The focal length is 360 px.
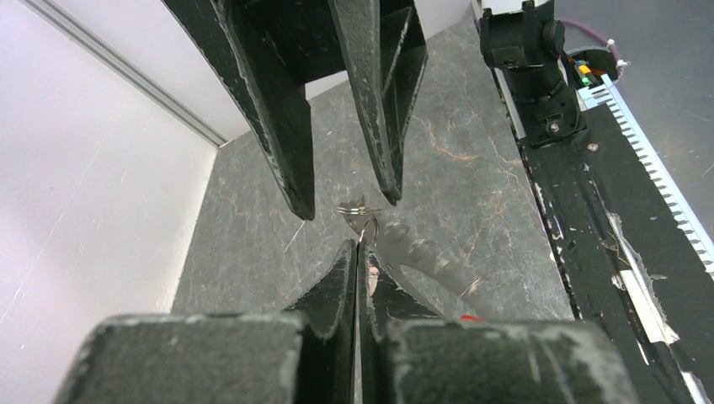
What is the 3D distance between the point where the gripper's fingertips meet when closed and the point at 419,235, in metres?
0.374

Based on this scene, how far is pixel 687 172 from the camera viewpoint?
37.7 cm

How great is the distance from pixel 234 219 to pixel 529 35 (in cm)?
63.0

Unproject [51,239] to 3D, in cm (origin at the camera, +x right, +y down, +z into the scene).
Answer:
(-53.9, 6.3, 62.4)

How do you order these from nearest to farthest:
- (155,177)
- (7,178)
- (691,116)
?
(691,116)
(7,178)
(155,177)

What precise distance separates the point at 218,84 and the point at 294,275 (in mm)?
545

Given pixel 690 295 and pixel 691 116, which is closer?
pixel 690 295

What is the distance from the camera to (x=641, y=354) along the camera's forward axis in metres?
0.326

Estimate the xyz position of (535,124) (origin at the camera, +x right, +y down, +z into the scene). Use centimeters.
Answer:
(23.4, -10.7, 49.0)

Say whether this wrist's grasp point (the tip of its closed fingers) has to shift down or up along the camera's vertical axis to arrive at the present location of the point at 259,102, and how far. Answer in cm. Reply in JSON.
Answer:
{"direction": "up", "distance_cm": 5.6}

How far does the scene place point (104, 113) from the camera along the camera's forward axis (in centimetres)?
76.9

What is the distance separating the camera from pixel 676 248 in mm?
349

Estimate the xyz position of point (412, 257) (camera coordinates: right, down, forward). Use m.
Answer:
(0.067, 0.073, 0.494)

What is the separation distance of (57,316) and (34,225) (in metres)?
0.160

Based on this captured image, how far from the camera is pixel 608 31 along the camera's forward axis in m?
0.515

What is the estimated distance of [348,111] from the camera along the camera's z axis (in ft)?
2.478

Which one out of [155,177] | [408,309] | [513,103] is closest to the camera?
[408,309]

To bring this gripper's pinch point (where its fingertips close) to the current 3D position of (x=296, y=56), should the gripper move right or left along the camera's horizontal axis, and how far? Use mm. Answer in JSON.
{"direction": "left", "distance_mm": 29}

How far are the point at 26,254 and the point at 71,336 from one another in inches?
6.03

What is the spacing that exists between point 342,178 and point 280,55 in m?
0.501

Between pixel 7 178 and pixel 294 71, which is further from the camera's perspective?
pixel 7 178

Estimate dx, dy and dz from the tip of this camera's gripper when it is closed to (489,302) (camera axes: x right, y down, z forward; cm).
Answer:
(14.8, 9.6, 26.9)

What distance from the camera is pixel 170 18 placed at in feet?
2.442

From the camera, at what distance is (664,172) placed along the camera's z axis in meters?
0.388

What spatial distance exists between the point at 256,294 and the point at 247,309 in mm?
29

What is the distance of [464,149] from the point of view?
548 millimetres
